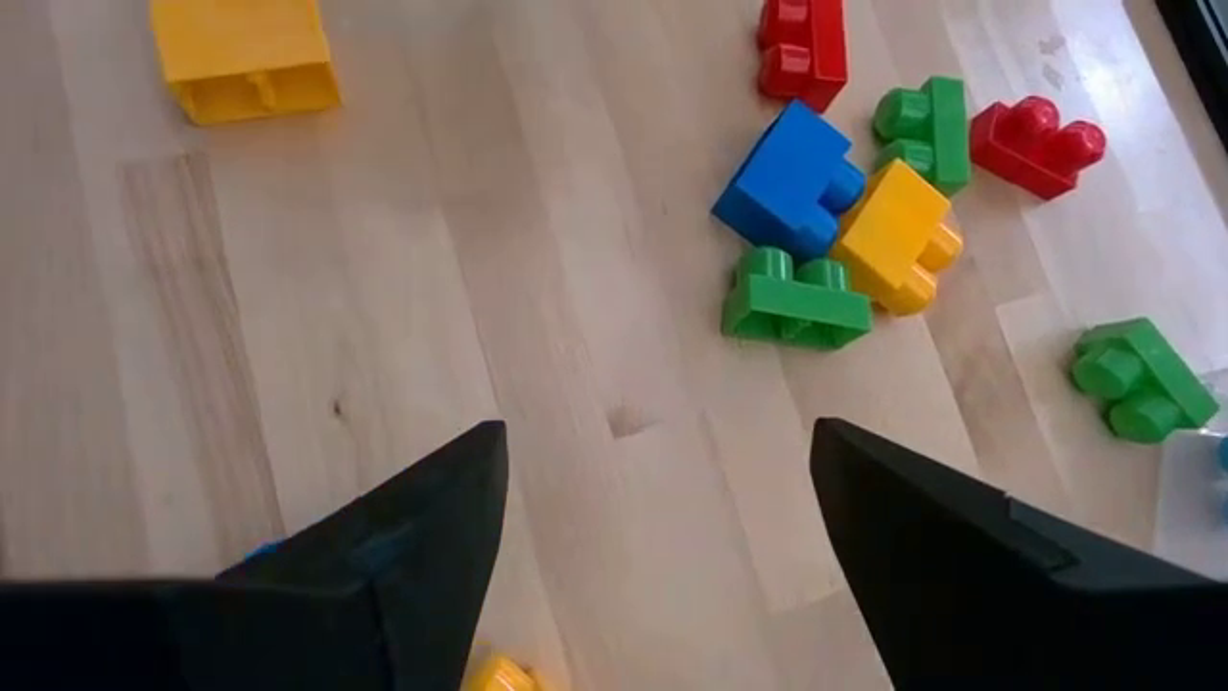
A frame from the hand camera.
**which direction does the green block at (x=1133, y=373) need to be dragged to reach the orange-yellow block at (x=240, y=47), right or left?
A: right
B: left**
B

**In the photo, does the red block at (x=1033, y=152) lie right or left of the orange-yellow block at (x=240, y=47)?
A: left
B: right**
B

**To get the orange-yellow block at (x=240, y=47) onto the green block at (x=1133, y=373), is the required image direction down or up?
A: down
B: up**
A

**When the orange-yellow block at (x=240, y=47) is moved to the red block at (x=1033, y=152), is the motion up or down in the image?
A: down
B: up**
A

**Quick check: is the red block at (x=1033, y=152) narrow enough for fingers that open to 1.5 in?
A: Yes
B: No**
B

